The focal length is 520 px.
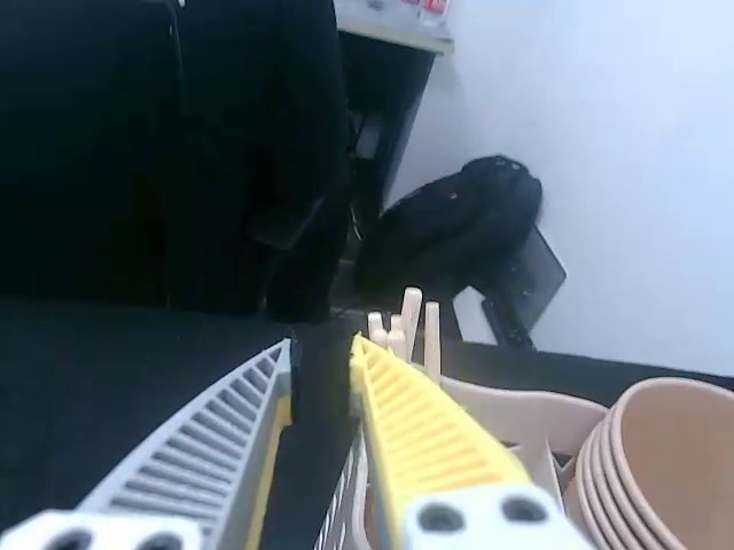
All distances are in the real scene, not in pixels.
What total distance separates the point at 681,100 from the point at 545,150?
13.87 inches

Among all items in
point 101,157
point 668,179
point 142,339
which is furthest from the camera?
point 668,179

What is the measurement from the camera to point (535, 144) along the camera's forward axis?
3.966 ft

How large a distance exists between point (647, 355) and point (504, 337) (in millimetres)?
311

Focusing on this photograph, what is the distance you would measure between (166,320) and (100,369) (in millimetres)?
56

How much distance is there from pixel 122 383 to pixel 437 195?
1.01 m

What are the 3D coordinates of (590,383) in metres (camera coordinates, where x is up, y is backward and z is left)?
(-0.096, -0.438, -0.198)

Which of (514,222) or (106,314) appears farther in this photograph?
(514,222)

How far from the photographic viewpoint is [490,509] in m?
0.07

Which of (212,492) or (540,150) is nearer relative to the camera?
(212,492)

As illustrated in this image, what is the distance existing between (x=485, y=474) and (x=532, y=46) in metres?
1.38

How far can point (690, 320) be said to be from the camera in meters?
0.76

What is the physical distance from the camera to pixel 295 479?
1.009 ft

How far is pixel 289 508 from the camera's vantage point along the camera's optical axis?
294mm

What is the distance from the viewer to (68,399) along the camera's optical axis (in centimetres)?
30.9

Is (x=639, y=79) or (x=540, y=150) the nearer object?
(x=639, y=79)

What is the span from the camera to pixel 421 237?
122.2 centimetres

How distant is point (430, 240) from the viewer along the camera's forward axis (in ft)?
4.00

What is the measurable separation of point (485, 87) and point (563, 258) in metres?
0.62

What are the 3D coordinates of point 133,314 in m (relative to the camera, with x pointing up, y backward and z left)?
(-0.032, -0.366, 0.154)

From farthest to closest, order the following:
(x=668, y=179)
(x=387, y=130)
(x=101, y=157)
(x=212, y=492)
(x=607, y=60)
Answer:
(x=387, y=130), (x=607, y=60), (x=668, y=179), (x=101, y=157), (x=212, y=492)

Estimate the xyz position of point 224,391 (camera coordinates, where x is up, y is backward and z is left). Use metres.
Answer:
(-0.025, -0.105, 0.026)

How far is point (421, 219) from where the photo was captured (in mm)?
1230
